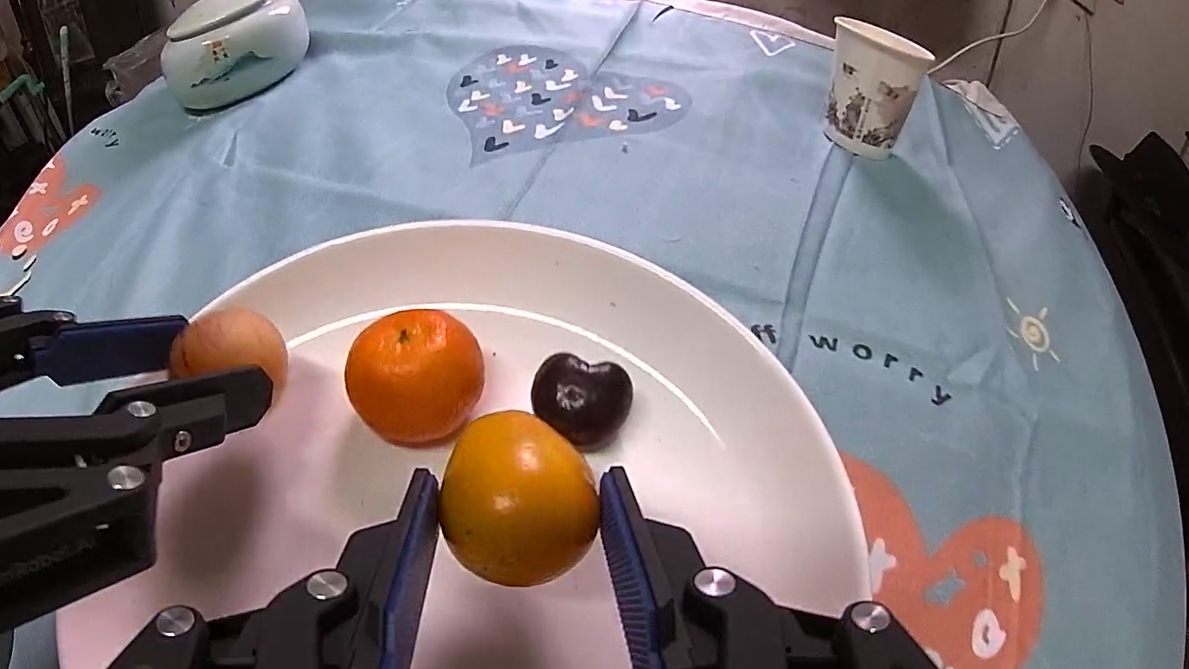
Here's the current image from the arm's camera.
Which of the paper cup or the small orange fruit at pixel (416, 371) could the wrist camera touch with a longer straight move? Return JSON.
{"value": "the paper cup"}
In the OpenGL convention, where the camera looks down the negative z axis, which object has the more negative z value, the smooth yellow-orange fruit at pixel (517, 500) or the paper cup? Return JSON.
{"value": "the paper cup"}
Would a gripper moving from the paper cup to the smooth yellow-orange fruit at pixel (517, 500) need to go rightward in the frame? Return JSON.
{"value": "no"}
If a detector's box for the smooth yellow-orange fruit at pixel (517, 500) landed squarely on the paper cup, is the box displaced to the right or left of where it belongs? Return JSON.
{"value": "right"}
